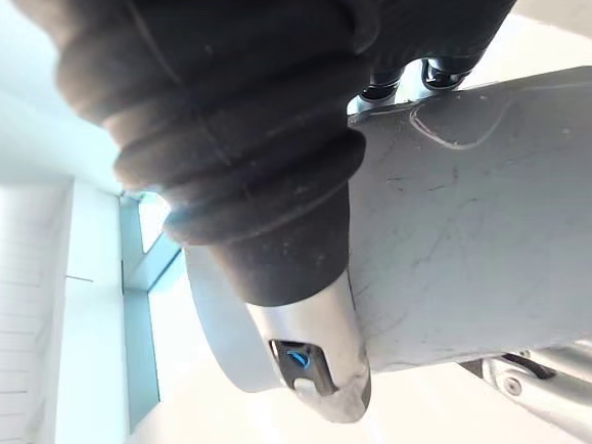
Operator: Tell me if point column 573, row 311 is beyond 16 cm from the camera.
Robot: No
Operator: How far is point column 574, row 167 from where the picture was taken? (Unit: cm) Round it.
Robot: 10 cm
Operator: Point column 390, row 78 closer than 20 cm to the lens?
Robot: Yes
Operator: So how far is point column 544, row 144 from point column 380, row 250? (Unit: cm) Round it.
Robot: 6 cm
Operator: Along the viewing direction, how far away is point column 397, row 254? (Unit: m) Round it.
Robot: 0.10 m
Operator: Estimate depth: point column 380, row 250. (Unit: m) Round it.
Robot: 0.10 m
